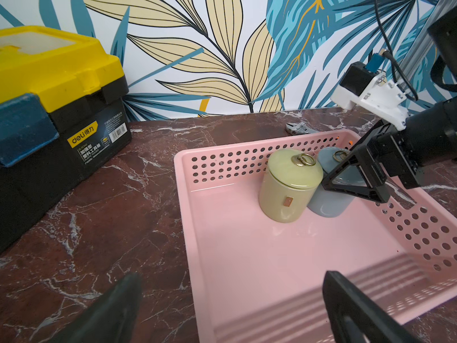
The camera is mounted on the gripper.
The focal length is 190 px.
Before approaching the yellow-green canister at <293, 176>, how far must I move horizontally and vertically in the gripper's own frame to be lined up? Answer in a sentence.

In the tool frame, pointing the fingers straight at the yellow-green canister at <293, 176> calls for a shift of 85 mm right and 37 mm down.

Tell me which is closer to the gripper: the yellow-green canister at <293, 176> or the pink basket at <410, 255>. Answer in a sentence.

Of the yellow-green canister at <293, 176> and the pink basket at <410, 255>, the one closer to the gripper's fingertips is the yellow-green canister.

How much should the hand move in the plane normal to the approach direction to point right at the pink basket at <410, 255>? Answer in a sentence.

To center the pink basket at <410, 255> on the tool axis, the gripper moves 276 mm right and 155 mm down.

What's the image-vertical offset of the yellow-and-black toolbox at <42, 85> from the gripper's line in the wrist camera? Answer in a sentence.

The up/down offset of the yellow-and-black toolbox at <42, 85> from the tool axis, in the end effector's frame, is 70 mm up.

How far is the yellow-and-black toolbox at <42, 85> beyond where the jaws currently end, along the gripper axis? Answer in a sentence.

Along the tool axis, the yellow-and-black toolbox at <42, 85> sits beyond the tool tip by 192 mm.

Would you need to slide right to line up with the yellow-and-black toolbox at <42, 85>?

No

